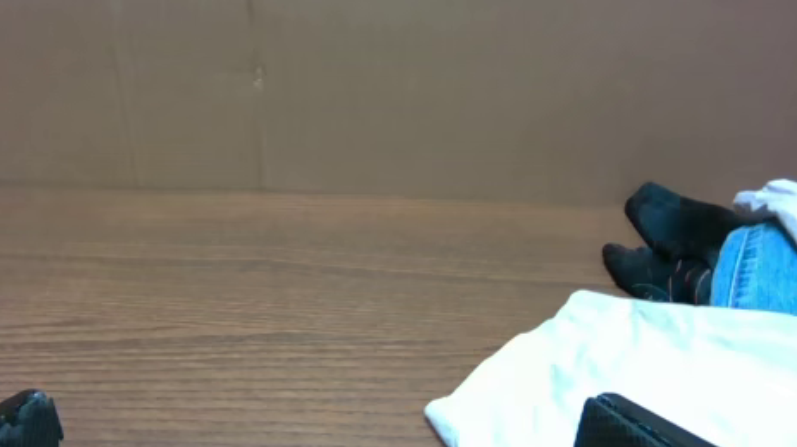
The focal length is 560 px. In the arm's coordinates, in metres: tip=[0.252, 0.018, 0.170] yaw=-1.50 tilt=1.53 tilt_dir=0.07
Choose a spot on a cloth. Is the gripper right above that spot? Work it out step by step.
Cloth: pixel (763, 279)
Going straight down, the gripper lands: below the picture
Offset right in the picture ≈ 0.298 m
Offset up in the picture ≈ 0.248 m
Picture right, in the arm's axes = (cos(yaw), sin(yaw)) = (cos(-1.50), sin(-1.50)) = (0.071, -0.997)
Picture up, in the arm's axes = (-sin(yaw), cos(yaw)) = (0.997, 0.071)
Move = offset right · picture right + offset up · picture up = 0.298 · (0.071, -0.997) + 0.248 · (0.997, 0.071) = (0.268, -0.279) m
New position = tip + move = (0.252, 0.018) + (0.268, -0.279) = (0.520, -0.261) m
Length of the move = √(0.268² + (-0.279)²) = 0.387 m
Lined up (within 0.02 m)? 0.387 ≥ 0.02, so no
